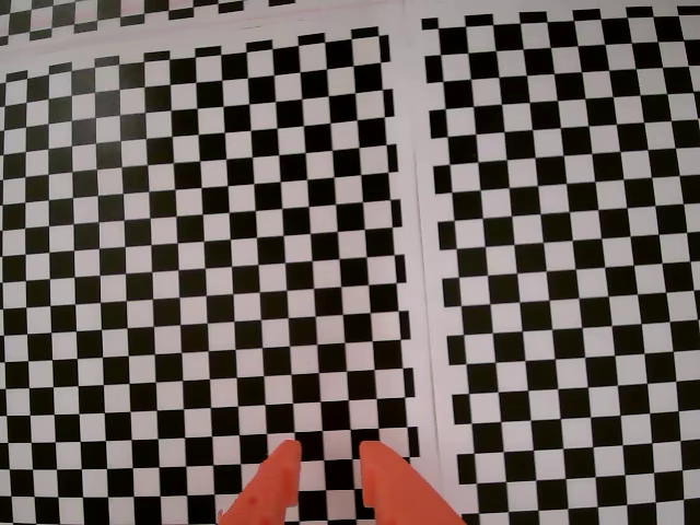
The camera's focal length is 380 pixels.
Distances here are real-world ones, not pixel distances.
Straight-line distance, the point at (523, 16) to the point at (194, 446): 5 inches.
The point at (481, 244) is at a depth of 3 inches.
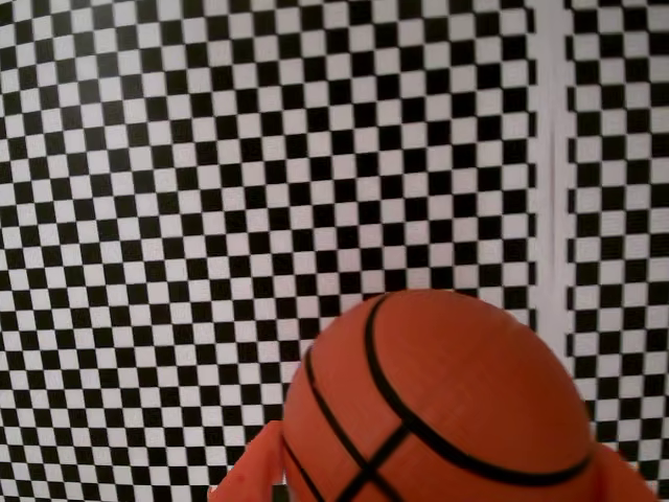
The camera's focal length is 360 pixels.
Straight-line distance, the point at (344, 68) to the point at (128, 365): 4 inches.
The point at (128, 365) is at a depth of 4 inches.
